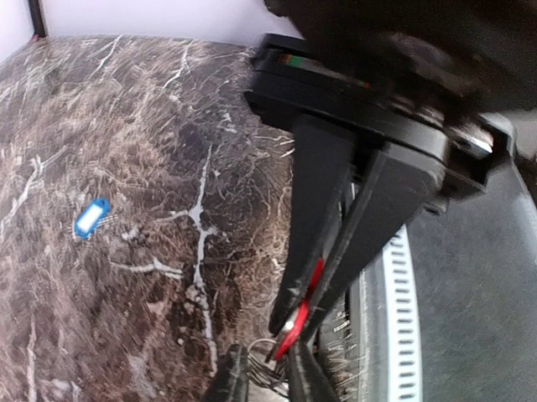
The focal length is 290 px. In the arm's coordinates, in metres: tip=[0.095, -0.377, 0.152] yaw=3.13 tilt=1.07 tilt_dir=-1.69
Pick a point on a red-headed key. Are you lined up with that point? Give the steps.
Red-headed key: at (301, 312)
Going straight down, the gripper lands at: (236, 373)
Offset right in the picture ≈ 0.010 m
Offset up in the picture ≈ 0.013 m
Picture right, in the arm's axes = (cos(yaw), sin(yaw)) = (cos(3.13), sin(3.13)) = (-1.000, 0.012)
Picture up, in the arm's axes = (-sin(yaw), cos(yaw)) = (-0.012, -1.000)
Move = offset right · picture right + offset up · picture up = 0.010 · (-1.000, 0.012) + 0.013 · (-0.012, -1.000) = (-0.010, -0.013) m
Goal = tip + move = (0.095, -0.377) + (-0.010, -0.013) = (0.085, -0.390) m
Length of the move = √((-0.010)² + (-0.013)²) = 0.016 m
Lined up (within 0.02 m)? 0.016 < 0.02, so yes
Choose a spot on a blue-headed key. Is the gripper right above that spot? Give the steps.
Blue-headed key: at (91, 218)
Going straight down, the gripper lands at: (236, 373)
Offset right in the picture ≈ -0.155 m
Offset up in the picture ≈ 0.132 m
Picture right, in the arm's axes = (cos(yaw), sin(yaw)) = (cos(3.13), sin(3.13)) = (-1.000, 0.012)
Picture up, in the arm's axes = (-sin(yaw), cos(yaw)) = (-0.012, -1.000)
Move = offset right · picture right + offset up · picture up = -0.155 · (-1.000, 0.012) + 0.132 · (-0.012, -1.000) = (0.153, -0.134) m
Goal = tip + move = (0.095, -0.377) + (0.153, -0.134) = (0.248, -0.511) m
Length of the move = √(0.153² + (-0.134)²) = 0.203 m
Lined up (within 0.02 m)? 0.203 ≥ 0.02, so no
